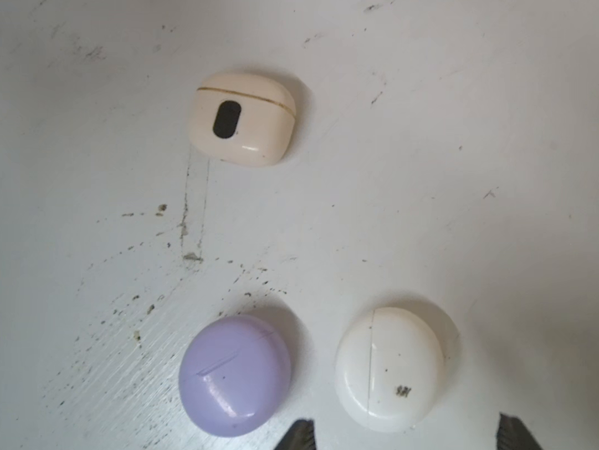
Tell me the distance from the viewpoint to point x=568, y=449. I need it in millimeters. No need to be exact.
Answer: 139 millimetres
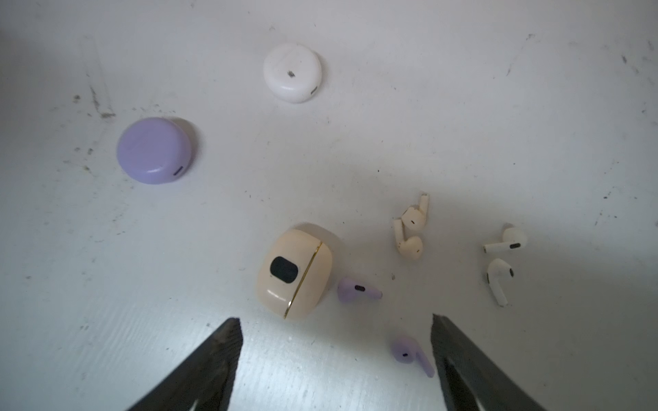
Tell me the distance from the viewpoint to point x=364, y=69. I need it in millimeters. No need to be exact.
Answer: 222 millimetres
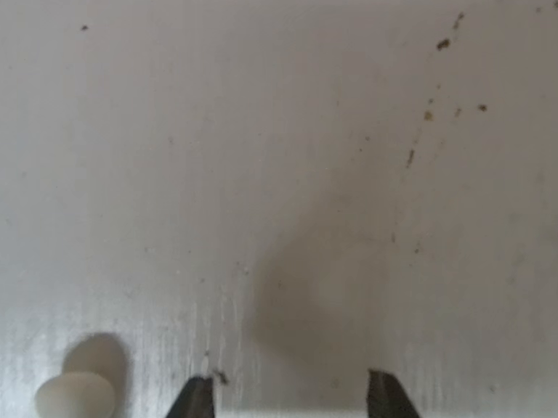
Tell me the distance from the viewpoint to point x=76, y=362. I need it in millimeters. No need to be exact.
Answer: 122 millimetres
